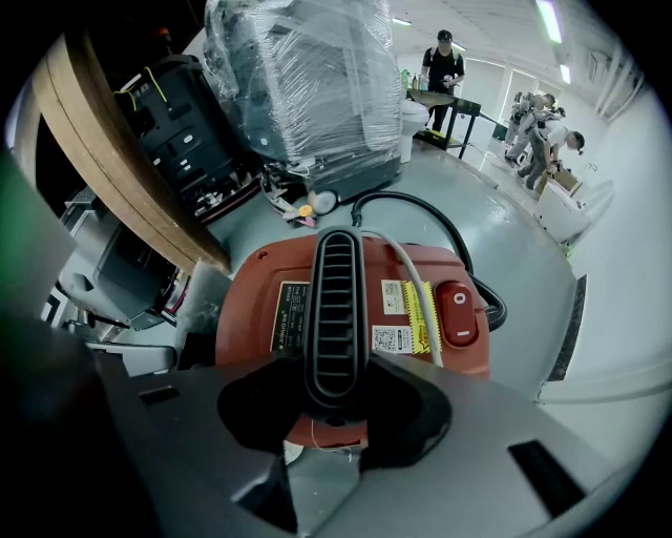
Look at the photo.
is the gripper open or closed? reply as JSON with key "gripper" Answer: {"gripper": "open"}
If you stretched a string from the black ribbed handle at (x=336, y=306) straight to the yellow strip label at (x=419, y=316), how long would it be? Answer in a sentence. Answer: Between the black ribbed handle at (x=336, y=306) and the yellow strip label at (x=419, y=316), the distance is 71 mm.
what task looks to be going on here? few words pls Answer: reaching for a machine's handle
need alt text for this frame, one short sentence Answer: Fisheye view of a gripper over a red machine in a workshop, with people working in the background.
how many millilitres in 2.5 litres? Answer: 2500 ml
